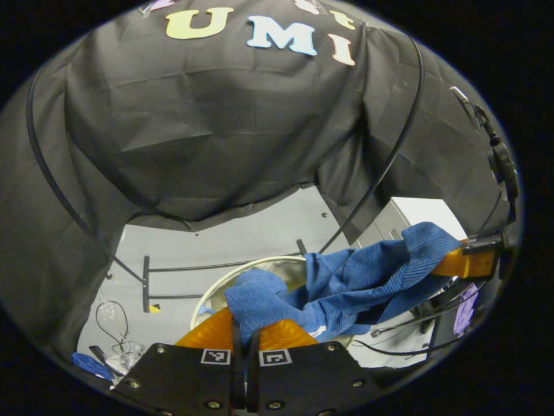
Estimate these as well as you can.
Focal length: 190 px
When you look at this photo, can you tell me which of the two, the surface at [140, 319] or the surface at [287, 160], is positioned farther away from the camera that took it?
the surface at [287, 160]
Distance from camera to the surface at [328, 148]: does it exceed 50 cm?
yes
Which is farther away in this picture, the surface at [179, 303] or the grey floor at [223, 242]?
the grey floor at [223, 242]
